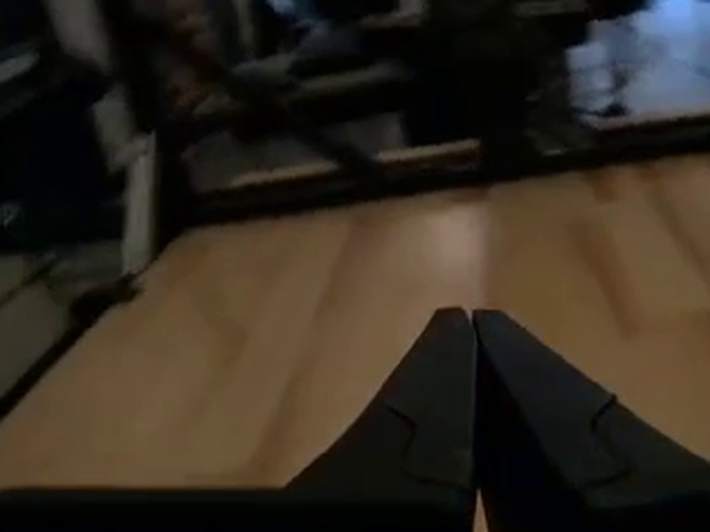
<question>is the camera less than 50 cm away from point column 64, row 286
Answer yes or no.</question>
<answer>no</answer>
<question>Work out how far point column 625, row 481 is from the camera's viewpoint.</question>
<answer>About 5.9 cm from the camera.</answer>
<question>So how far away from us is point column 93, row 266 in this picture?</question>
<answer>I'd say 74.3 cm.</answer>
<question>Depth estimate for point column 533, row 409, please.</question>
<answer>Roughly 7.4 cm.</answer>
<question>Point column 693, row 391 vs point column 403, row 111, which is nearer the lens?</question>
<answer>Pretty sure it's point column 693, row 391.</answer>
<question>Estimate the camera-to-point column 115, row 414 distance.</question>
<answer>47.8 cm from the camera.</answer>
